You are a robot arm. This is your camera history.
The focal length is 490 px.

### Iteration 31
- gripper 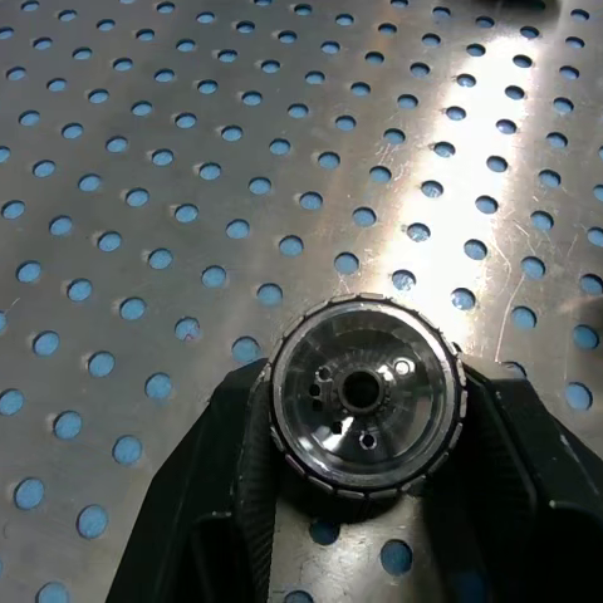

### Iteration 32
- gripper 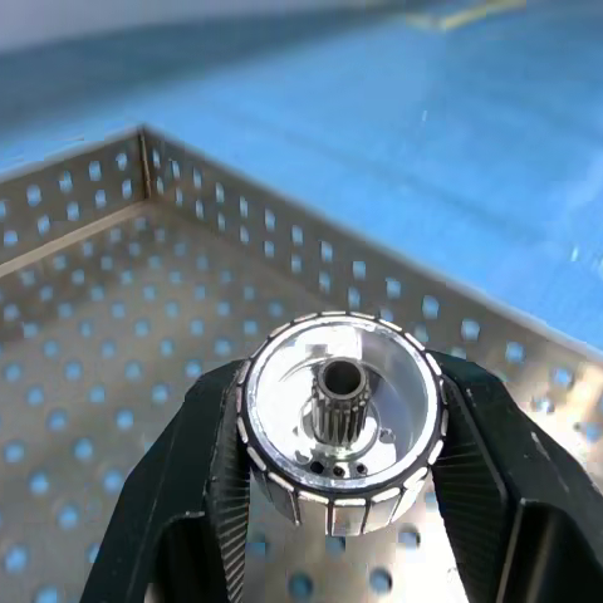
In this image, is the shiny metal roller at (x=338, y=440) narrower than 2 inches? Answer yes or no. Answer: Yes
